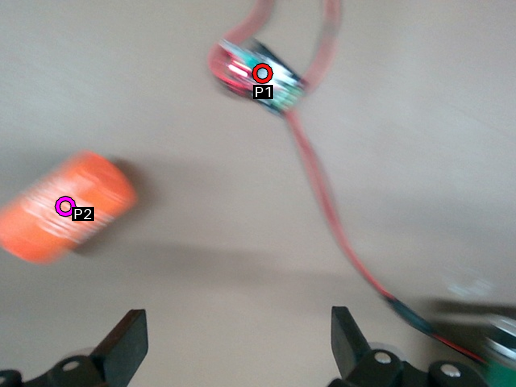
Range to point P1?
23.8 centimeters.

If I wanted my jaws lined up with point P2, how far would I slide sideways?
Left 12.5 centimeters.

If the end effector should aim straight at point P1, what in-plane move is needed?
Right 1.2 centimeters / up 14.9 centimeters.

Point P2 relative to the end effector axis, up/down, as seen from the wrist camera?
Up 5.1 centimeters.

